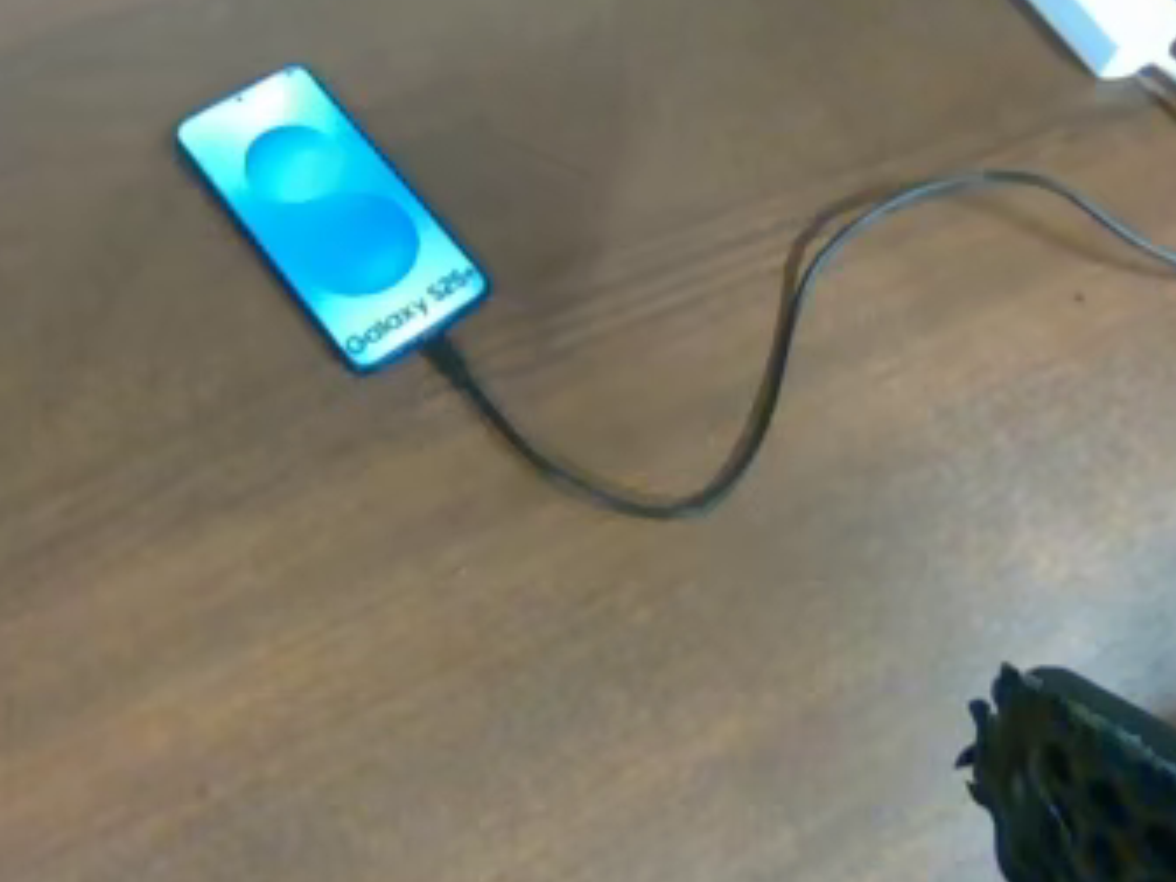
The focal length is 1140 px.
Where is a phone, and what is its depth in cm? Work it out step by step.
Pixel: (383, 278)
Opposite edges: (270, 262), (389, 165)
Size in pixels = √((389 - 270)² + (262 - 165)²) = 154 px
True size ≈ 7.4 cm
Distance = focal length · true size / size in pixels = 1140 · 7.4 / 154 = 54.8 cm
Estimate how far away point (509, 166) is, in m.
0.559
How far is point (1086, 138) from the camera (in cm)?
61.0
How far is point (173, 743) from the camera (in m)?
0.418
